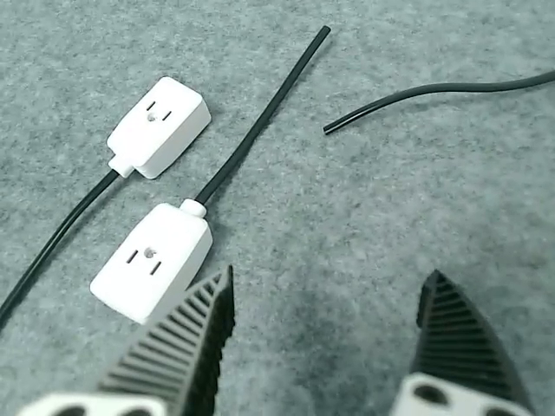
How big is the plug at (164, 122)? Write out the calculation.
Physical size ≈ 5.5 cm
Edge pixels: (118, 171), (194, 91)
Apparent size = √((194 − 118)² + (171 − 91)²) = 110 px
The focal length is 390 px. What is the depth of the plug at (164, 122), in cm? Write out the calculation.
Depth = focal length × physical size ÷ apparent size = 390 × 5.5 ÷ 110 = 19.5 cm
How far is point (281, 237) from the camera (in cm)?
17.9
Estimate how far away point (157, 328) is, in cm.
9.3
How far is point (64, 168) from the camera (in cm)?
21.3
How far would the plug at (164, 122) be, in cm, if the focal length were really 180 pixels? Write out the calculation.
Depth = focal length × physical size ÷ apparent size = 180 × 5.5 ÷ 110 = 9.0 cm
